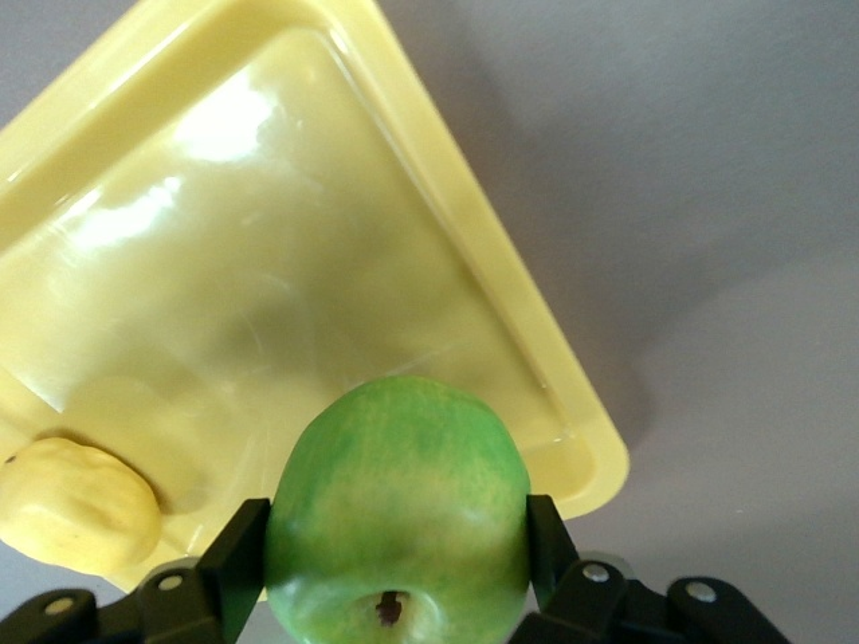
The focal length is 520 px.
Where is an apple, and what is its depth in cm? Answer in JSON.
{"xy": [399, 515], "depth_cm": 11.9}
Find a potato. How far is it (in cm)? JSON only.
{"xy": [74, 507], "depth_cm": 26.7}
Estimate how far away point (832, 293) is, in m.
0.208
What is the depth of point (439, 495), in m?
0.123
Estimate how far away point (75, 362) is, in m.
0.265
